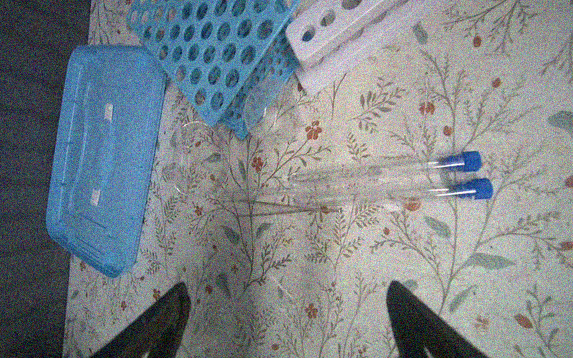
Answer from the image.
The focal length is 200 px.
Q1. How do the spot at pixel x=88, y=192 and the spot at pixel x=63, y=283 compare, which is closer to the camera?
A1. The spot at pixel x=88, y=192

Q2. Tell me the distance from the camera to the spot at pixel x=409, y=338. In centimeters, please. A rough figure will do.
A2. Approximately 8 cm

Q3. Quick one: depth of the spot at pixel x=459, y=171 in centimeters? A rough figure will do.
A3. Approximately 16 cm

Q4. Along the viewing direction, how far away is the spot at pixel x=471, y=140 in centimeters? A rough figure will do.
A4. Approximately 17 cm

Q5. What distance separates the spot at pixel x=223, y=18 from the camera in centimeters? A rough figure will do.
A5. Approximately 19 cm

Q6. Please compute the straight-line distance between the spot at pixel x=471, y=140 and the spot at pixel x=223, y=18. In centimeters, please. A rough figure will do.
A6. Approximately 24 cm

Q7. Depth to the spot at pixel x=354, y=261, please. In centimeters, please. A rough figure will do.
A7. Approximately 20 cm

